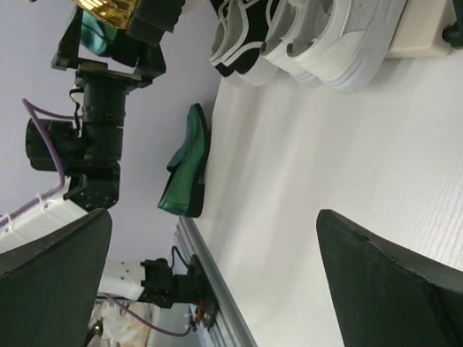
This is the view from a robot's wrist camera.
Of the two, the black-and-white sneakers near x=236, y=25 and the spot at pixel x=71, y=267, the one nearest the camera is the spot at pixel x=71, y=267.
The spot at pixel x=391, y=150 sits 362 millimeters from the camera.
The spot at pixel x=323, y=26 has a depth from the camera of 378 millimeters.
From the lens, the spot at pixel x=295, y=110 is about 545 millimeters away.
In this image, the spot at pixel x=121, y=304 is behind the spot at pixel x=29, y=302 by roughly 636 millimeters.
